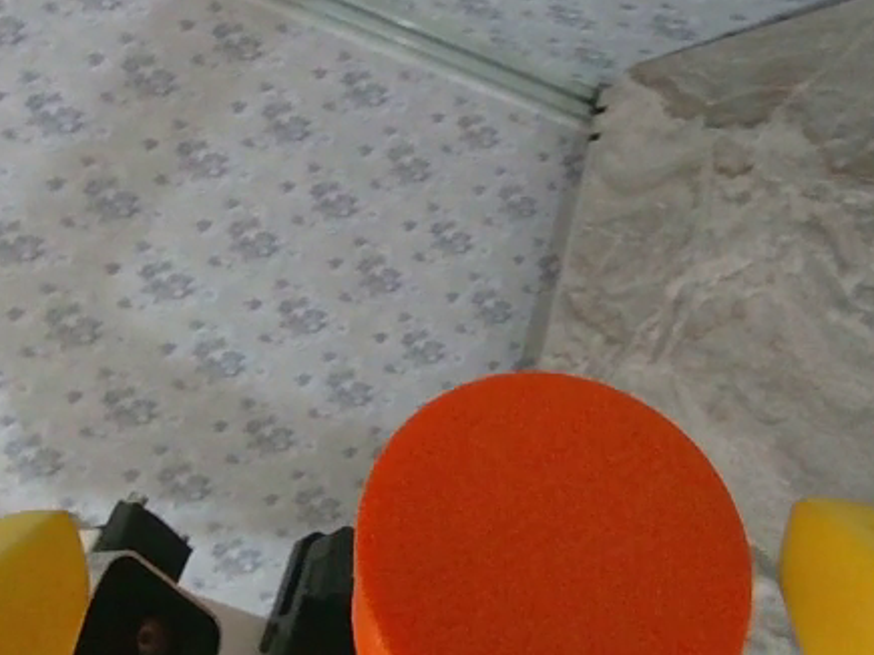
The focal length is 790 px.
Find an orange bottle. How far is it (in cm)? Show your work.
Position in the image: (553, 565)
Edges: (356, 549), (748, 549)
Span in pixels = 748 - 356 = 392 px
Real span ≈ 4.6 cm
Depth = focal length × real span / span in pixels = 790 × 4.6 / 392 = 9.3 cm
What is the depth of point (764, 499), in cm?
48.7
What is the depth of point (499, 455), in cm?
10.1
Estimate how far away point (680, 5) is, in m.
0.621
